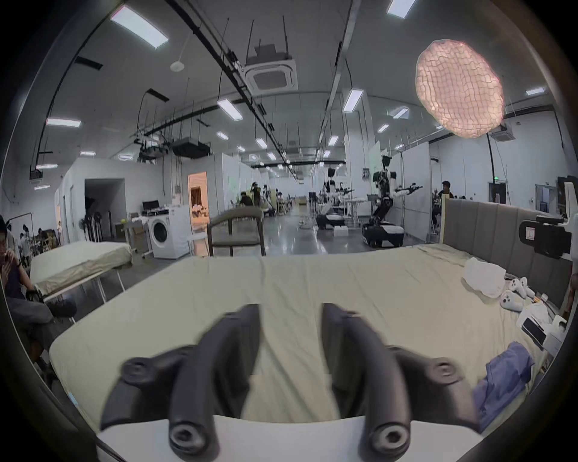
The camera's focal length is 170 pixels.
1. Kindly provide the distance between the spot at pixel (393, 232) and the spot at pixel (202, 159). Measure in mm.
7642 millimetres
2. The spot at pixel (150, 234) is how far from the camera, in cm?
233.7 centimetres
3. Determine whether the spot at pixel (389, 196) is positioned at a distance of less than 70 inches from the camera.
No
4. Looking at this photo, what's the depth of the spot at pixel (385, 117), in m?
5.608 metres
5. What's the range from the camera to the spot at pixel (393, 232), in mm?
2404 millimetres
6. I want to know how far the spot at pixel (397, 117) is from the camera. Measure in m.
5.327 metres
